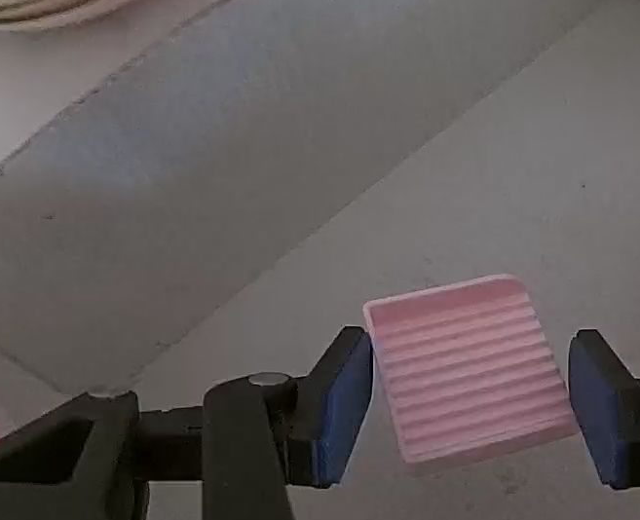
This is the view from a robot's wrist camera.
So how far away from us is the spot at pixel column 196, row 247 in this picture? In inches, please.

That's 8.5 inches.

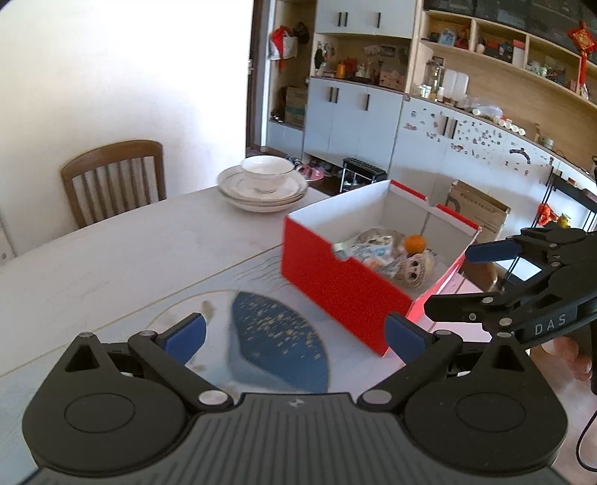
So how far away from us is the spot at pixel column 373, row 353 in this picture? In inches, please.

That's 13.1 inches.

